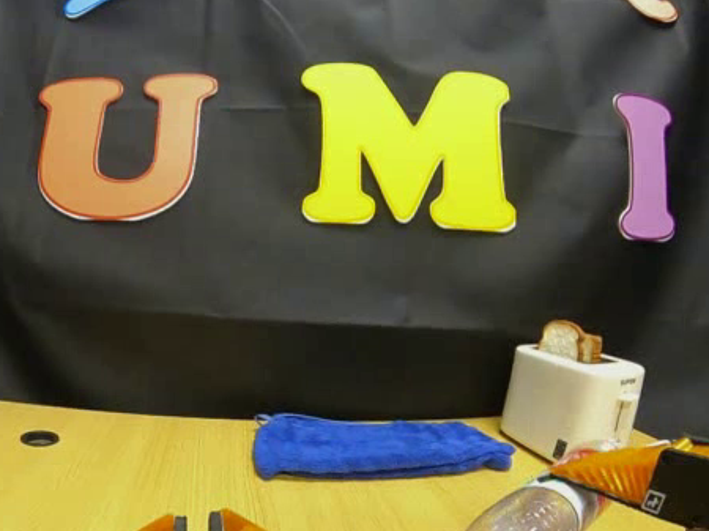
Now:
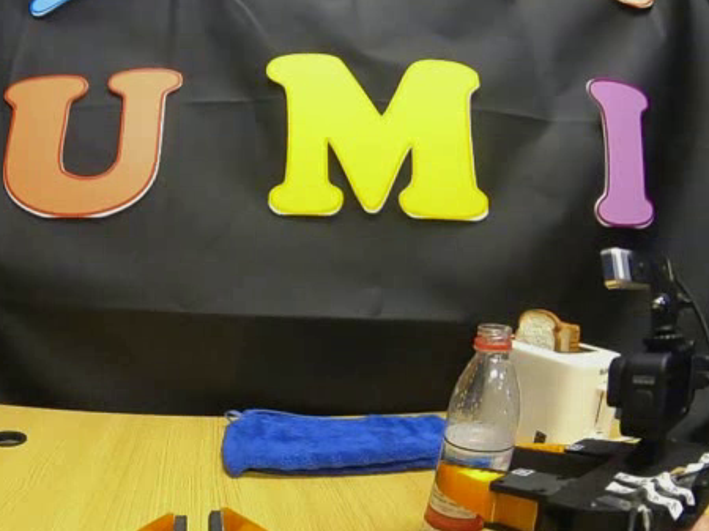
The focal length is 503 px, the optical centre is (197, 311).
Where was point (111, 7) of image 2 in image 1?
[145, 11]
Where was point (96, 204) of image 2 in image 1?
[132, 207]
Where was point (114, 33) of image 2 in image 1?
[148, 37]
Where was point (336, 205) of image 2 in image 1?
[368, 214]
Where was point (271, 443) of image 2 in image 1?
[302, 447]
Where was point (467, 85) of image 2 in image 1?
[497, 97]
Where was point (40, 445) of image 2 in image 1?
[72, 445]
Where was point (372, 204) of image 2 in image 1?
[404, 213]
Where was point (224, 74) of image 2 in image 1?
[259, 81]
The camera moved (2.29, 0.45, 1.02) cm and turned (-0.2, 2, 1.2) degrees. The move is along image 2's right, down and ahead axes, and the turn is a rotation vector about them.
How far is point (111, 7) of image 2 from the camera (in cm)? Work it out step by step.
Same point in image 1: (145, 11)
Lens distortion: too large to triangulate
Depth ≈ 75.5 cm
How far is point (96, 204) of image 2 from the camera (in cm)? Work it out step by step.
Same point in image 1: (132, 207)
Lens distortion: too large to triangulate
Depth ≈ 75.7 cm
